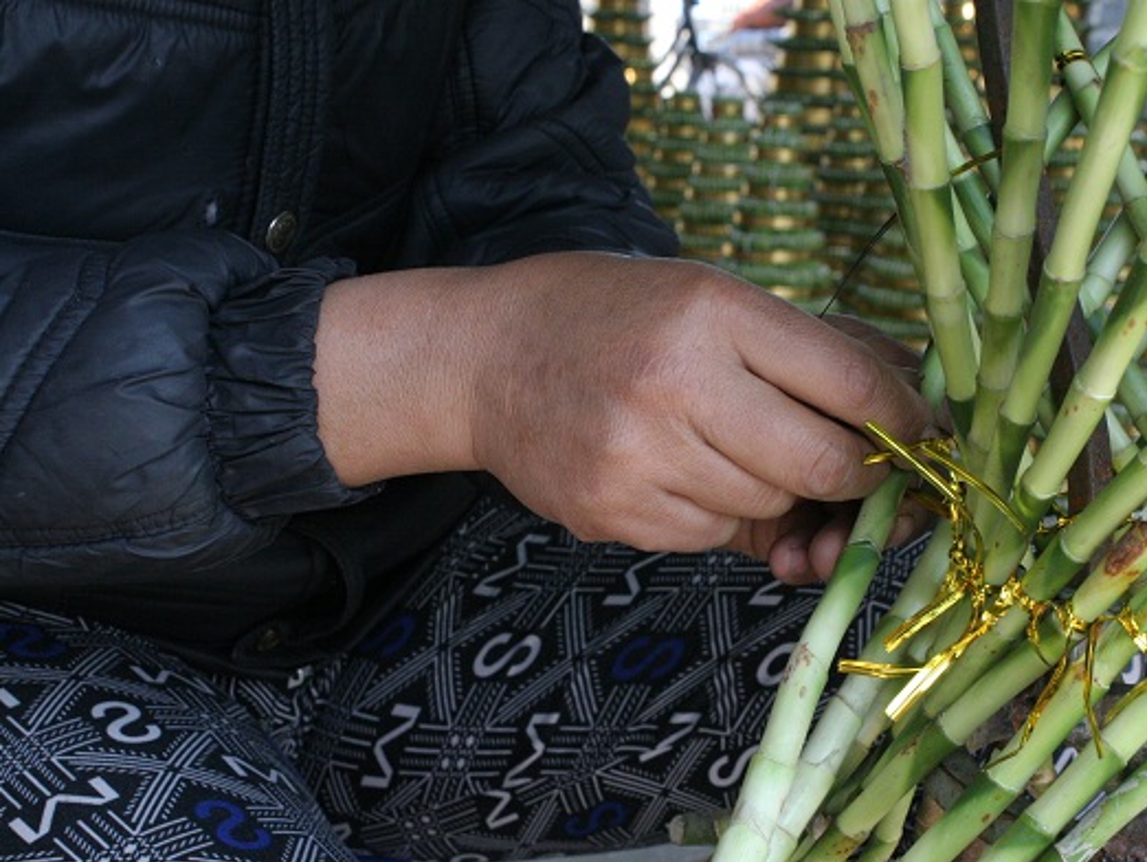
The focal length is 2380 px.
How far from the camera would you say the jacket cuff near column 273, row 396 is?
Somewhere near 66.6 centimeters.
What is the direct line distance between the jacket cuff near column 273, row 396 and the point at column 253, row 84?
Around 14.1 centimeters, point to point.
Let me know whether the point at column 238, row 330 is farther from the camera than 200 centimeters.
no
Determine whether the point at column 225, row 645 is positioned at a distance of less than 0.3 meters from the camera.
no
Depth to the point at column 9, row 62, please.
Approximately 71.1 centimeters.
